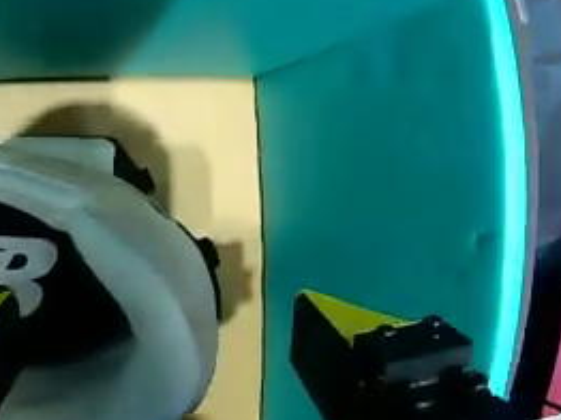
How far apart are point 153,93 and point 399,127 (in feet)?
0.36

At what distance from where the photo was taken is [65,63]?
140mm

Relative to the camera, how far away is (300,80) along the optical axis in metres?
0.17

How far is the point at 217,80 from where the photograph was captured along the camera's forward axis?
0.652ft

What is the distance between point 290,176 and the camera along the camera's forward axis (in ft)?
0.63

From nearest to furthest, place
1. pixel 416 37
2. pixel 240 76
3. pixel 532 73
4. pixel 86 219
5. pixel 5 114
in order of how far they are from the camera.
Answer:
pixel 86 219 → pixel 416 37 → pixel 5 114 → pixel 240 76 → pixel 532 73

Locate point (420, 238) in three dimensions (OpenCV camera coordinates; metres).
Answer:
(0.041, 0.009, 0.129)

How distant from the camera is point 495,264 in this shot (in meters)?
0.10

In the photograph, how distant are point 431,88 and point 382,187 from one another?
36 millimetres

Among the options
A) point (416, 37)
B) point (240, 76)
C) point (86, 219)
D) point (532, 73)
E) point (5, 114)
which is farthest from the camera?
point (532, 73)

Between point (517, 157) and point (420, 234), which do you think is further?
point (420, 234)

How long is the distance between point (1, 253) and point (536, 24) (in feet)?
1.47

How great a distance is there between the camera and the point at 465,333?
11.4cm

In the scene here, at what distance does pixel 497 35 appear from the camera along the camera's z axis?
0.314 ft

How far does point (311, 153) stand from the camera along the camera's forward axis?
176mm

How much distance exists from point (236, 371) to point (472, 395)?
0.534 feet

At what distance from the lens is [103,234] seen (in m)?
0.09

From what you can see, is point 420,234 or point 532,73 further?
point 532,73

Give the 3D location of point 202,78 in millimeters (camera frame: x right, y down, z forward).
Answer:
(-34, -58, 192)

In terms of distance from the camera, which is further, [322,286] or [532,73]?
[532,73]

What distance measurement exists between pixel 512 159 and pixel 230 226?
0.14m

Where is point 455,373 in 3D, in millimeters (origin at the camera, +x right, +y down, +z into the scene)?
(36, 33, 82)

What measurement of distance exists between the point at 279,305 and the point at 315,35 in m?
0.12
